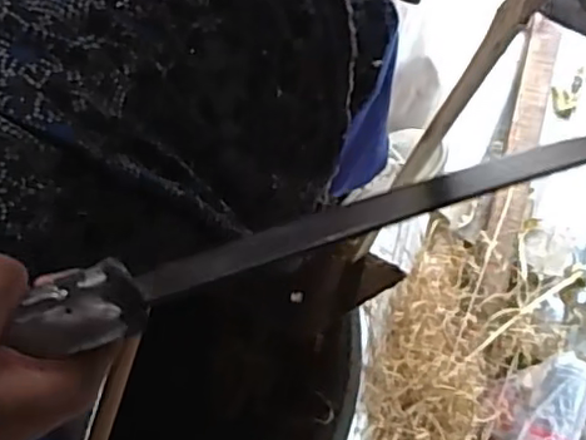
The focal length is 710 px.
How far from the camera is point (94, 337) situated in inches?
10.91

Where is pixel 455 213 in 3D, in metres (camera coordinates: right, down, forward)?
(0.265, -0.010, 1.210)

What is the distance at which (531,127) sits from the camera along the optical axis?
4.134 feet

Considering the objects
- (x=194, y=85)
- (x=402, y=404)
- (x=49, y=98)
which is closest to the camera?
(x=49, y=98)

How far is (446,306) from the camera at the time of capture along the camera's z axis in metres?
1.12

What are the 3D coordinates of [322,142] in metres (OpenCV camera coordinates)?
(0.021, -0.056, 0.520)

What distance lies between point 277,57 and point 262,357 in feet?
1.21

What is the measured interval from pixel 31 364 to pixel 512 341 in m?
0.98

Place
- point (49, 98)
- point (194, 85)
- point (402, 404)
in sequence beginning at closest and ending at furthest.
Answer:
point (49, 98), point (194, 85), point (402, 404)

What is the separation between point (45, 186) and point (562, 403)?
0.88m

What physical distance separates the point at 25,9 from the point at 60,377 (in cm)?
26.8

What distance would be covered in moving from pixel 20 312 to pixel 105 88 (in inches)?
8.12

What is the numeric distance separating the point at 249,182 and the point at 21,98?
0.526 feet

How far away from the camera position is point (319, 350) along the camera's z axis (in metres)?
0.75

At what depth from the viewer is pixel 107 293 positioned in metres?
0.28

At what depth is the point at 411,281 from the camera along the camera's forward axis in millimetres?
1106

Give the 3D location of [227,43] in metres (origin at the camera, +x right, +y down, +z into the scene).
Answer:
(-0.044, -0.118, 0.474)

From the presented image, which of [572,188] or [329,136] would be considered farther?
[572,188]

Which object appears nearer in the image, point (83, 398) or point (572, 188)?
point (83, 398)

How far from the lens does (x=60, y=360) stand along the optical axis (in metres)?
0.27

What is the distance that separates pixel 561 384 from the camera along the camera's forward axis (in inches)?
41.73

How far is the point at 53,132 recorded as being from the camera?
1.330 ft

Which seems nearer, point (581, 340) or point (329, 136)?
point (329, 136)
